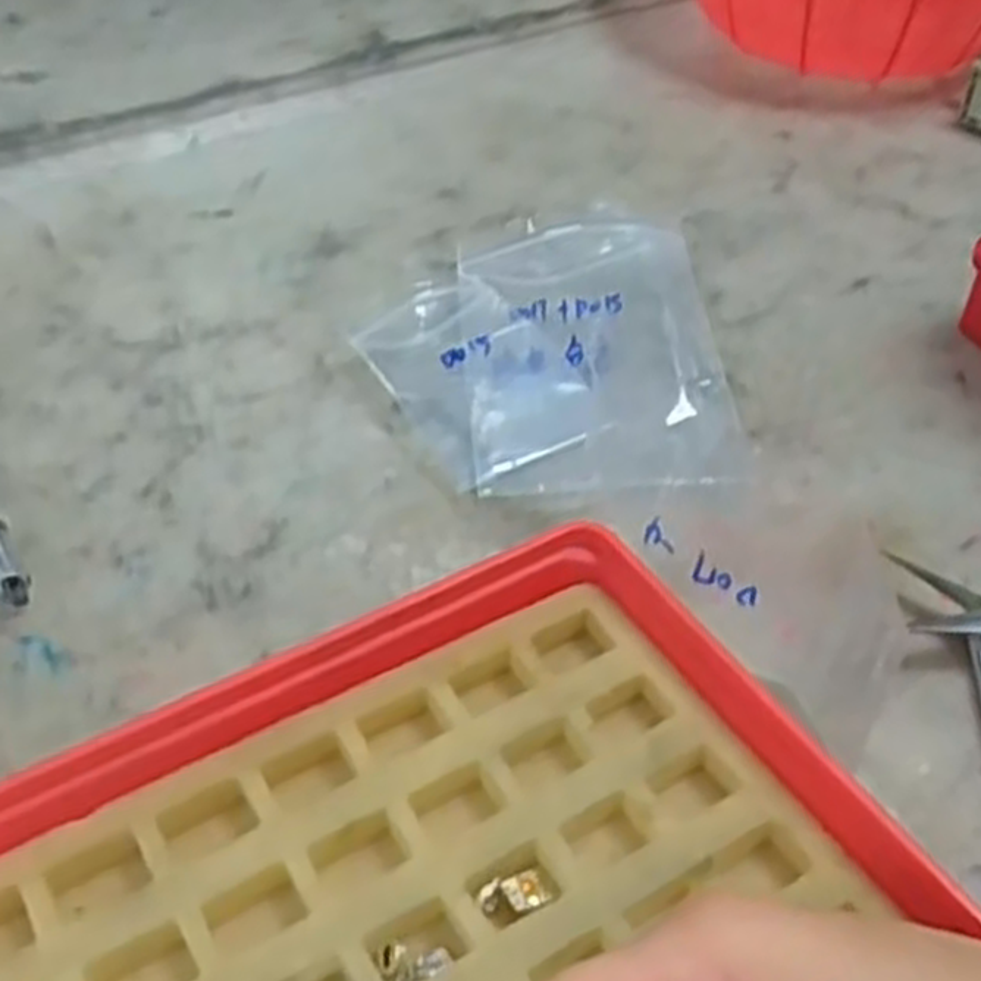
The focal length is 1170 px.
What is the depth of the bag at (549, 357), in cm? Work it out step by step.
Edge pixels: (361, 357), (720, 357)
Actual size ≈ 12.7 cm
Size in the image = 720 - 361 = 359 px
Distance = focal length × actual size / size in the image = 1170 × 12.7 / 359 = 41.4 cm
